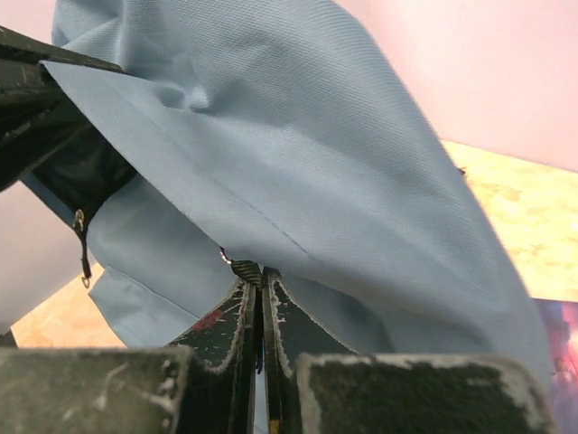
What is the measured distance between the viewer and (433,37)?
0.585m

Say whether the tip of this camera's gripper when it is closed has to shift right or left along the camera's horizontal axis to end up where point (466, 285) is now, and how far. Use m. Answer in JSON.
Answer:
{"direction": "right", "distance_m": 0.066}

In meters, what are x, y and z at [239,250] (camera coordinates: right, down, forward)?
(-0.016, 0.011, 0.124)

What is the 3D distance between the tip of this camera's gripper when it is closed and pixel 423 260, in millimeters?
58

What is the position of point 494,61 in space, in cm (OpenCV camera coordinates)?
(28.1, -21.2, 54.5)

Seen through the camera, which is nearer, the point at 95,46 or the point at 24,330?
the point at 95,46

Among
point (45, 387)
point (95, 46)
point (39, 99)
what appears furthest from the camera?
point (95, 46)

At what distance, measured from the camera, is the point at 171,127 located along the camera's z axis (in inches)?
5.77

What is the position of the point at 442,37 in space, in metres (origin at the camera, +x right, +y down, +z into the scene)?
(0.222, -0.261, 0.576)

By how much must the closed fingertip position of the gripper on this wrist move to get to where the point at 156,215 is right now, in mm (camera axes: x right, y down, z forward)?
(-67, -22, 76)

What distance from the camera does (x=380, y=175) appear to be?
5.13 inches

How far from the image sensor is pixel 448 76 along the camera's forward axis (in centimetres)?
60.5

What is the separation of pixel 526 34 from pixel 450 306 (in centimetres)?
51.6

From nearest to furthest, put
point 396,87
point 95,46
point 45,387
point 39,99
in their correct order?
point 45,387, point 396,87, point 39,99, point 95,46

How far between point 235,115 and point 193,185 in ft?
0.119

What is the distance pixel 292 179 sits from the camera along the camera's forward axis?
0.136m

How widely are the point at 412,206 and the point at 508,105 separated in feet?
1.777

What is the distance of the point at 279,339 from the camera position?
8.0cm

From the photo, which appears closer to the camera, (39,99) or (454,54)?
(39,99)

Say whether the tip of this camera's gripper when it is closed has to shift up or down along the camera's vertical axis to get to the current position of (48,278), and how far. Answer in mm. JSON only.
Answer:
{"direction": "down", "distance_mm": 86}

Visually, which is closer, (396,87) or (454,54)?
(396,87)

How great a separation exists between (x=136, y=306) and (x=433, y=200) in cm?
19.1

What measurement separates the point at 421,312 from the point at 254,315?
0.060m

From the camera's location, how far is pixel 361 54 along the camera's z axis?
0.119 meters

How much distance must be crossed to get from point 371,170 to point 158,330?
16.7 centimetres

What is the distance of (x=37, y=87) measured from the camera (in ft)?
0.462

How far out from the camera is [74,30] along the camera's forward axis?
0.187m
